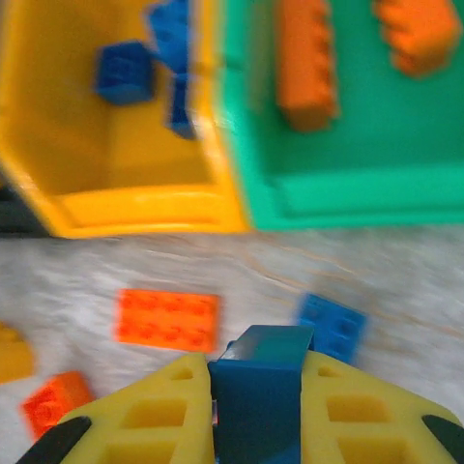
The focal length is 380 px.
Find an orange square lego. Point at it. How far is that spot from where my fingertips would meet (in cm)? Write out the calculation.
Where the fingertips would meet: pixel (255, 375), depth ≈ 9.3 cm
Orange square lego: pixel (163, 319), depth ≈ 21.4 cm
Forward = object depth - fingertip depth = 21.4 - 9.3 = 12.1 cm
Right of the fingertips ≈ -5.1 cm
Down from the fingertips ≈ 1.4 cm
Total distance = sqrt(forward^2 + right^2 + down^2) = sqrt(12.1^2 + (-5.1)^2 + 1.4^2) = 13.2 cm
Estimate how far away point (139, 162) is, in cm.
24.3
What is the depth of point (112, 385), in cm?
23.1
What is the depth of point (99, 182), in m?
0.241
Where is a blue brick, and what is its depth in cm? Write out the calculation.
Pixel: (125, 82)
Edges: (124, 43), (124, 103)
Size in the image = 103 - 43 = 60 px
Real size ≈ 3.6 cm
Depth = focal length * real size / size in the image = 380 * 3.6 / 60 = 22.8 cm
